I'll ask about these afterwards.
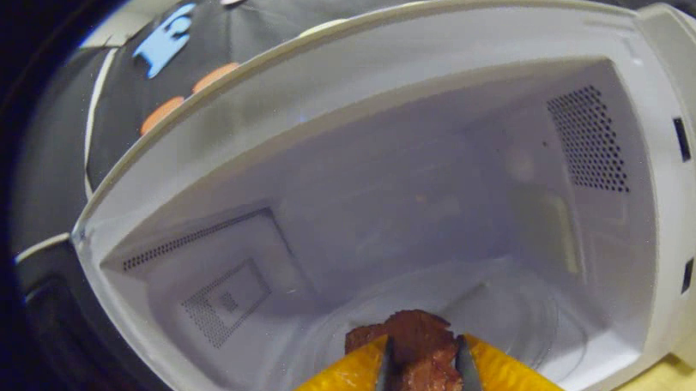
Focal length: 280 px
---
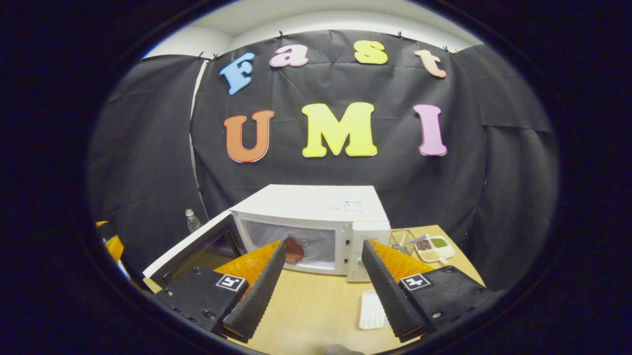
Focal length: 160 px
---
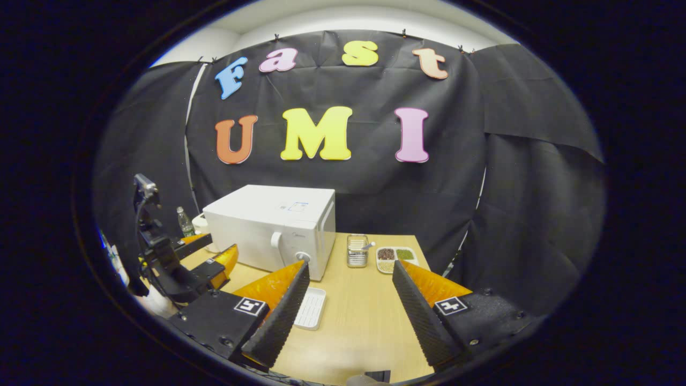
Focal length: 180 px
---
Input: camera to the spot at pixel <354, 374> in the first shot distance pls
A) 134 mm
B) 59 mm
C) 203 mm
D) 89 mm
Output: D
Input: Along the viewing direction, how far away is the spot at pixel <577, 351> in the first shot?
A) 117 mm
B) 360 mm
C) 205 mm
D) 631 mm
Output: A
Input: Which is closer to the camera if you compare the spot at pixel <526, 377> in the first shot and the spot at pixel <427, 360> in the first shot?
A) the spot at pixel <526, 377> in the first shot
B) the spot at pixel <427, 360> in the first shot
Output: A
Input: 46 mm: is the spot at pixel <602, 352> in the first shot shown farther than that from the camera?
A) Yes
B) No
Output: A
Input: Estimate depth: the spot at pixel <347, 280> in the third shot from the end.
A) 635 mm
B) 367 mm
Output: B
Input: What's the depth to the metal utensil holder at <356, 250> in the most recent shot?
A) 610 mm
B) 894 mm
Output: A
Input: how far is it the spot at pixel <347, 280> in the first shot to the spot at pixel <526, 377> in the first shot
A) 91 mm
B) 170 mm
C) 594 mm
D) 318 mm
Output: D
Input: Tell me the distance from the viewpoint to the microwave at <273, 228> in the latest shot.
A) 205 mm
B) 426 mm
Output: B
